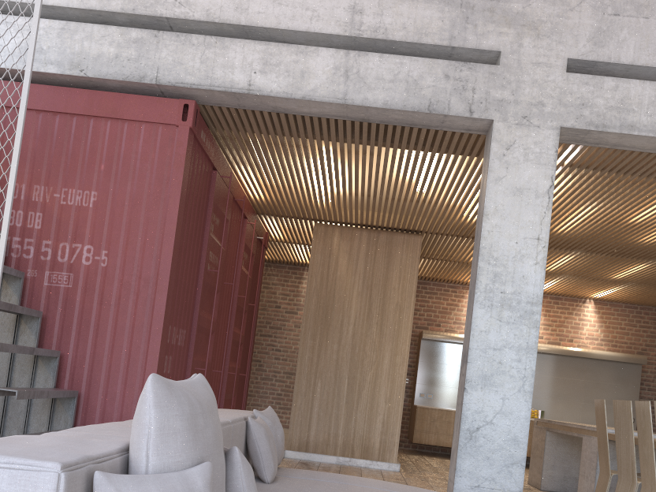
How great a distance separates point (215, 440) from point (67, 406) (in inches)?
157

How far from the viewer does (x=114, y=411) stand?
5.42 m

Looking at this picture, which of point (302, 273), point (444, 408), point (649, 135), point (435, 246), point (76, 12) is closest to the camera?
point (649, 135)

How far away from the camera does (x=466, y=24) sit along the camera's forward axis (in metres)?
5.83

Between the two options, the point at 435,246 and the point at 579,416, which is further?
the point at 579,416

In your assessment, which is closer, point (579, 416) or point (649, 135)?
point (649, 135)

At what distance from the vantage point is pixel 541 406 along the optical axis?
40.5 feet

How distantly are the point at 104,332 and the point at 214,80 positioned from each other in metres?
2.21

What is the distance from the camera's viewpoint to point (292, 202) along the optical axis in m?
9.10

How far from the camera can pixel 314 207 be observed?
913 centimetres

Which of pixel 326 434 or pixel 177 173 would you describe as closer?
pixel 177 173

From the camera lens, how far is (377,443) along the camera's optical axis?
892cm

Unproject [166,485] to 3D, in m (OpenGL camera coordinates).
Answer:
(-0.37, -0.54, -1.52)

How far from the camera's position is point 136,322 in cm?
556

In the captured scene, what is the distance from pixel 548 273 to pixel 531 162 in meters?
6.09

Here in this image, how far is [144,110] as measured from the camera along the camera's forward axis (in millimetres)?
5901

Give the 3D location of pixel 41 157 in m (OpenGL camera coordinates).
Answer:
(-2.35, 0.71, -5.88)

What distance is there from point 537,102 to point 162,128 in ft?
9.92

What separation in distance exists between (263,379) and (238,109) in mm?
7864

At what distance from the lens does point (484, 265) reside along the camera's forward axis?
5.42 metres

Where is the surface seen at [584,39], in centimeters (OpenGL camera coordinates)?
(204, 161, -576)

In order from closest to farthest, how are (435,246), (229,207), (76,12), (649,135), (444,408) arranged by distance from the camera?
(649,135)
(76,12)
(229,207)
(435,246)
(444,408)

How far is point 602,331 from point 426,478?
623 centimetres
